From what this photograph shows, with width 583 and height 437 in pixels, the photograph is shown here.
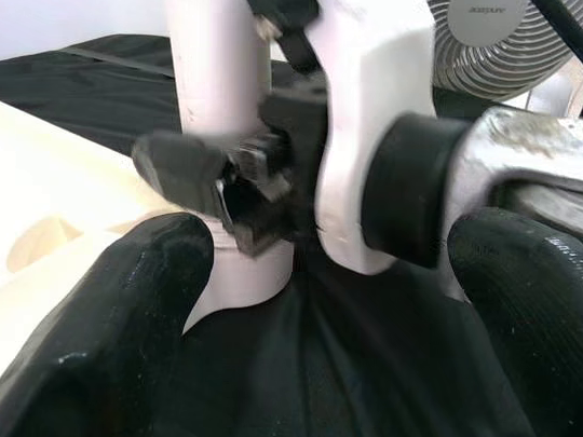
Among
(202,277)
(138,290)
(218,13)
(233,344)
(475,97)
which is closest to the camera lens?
(138,290)

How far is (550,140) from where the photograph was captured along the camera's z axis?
0.100 meters

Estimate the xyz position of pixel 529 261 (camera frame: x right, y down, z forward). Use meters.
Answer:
(0.039, 0.007, 0.073)

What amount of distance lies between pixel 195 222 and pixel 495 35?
41.4 cm

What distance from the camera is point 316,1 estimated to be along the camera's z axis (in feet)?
0.330

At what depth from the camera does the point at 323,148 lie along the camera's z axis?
4.68 inches

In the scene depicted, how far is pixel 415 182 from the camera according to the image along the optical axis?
0.357 ft

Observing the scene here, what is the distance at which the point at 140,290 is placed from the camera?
0.068 meters

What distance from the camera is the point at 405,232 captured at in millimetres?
114

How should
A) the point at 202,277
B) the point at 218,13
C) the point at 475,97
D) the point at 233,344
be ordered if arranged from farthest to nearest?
the point at 475,97 → the point at 233,344 → the point at 218,13 → the point at 202,277

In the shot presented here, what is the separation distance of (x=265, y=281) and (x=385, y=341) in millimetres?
59

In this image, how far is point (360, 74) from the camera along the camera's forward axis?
4.05 inches

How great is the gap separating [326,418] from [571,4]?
1.286 feet

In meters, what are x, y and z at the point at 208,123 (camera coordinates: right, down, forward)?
(-0.028, -0.032, 0.147)

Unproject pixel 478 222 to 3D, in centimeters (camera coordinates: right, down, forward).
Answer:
(3.8, 0.1, 8.9)

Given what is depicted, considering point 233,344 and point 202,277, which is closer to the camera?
point 202,277

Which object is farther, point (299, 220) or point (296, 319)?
point (296, 319)

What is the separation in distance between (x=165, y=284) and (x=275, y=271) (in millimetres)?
127

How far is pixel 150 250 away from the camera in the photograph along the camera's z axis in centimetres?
7.5

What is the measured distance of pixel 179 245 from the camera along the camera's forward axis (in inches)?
3.33

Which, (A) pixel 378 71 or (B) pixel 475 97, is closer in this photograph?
(A) pixel 378 71

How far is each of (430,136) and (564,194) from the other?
0.033 meters

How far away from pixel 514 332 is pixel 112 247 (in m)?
0.070
